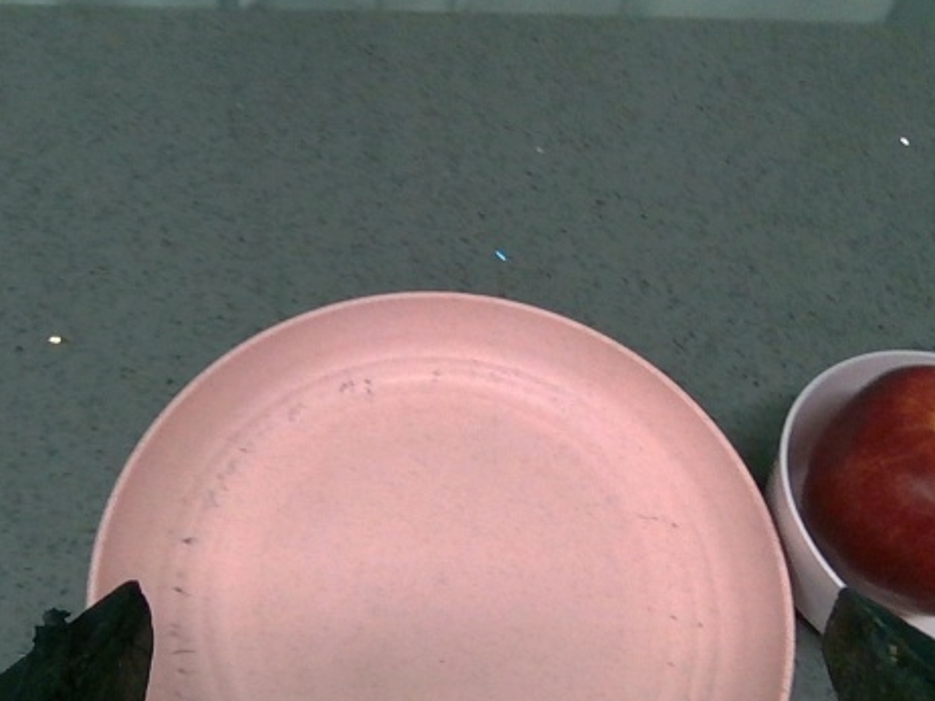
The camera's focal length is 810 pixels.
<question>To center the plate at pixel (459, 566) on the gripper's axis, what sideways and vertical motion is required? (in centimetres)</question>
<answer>To center the plate at pixel (459, 566) on the tool axis, the gripper moves 0.8 cm to the right and 10.4 cm down.</answer>
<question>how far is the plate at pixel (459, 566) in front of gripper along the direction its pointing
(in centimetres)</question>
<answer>Moving straight along its axis, the tool tip reaches the level of the plate at pixel (459, 566) after 14.9 cm.</answer>
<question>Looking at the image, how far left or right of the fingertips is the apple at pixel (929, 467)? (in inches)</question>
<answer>With respect to the gripper tips, the lateral displacement of the apple at pixel (929, 467) is 5.7 in to the right.</answer>
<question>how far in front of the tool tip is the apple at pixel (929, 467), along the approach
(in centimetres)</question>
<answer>Ignoring sideways offset, the apple at pixel (929, 467) is ahead of the fingertips along the gripper's pointing direction by 12.6 cm.</answer>
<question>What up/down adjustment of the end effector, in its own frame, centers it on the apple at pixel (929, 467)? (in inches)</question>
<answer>The TCP, moving up or down in the gripper frame to center on the apple at pixel (929, 467), needs to go 2.0 in down.</answer>
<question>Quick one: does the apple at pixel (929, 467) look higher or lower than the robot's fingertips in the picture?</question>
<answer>In the picture, the apple at pixel (929, 467) appears higher than the robot's fingertips.</answer>
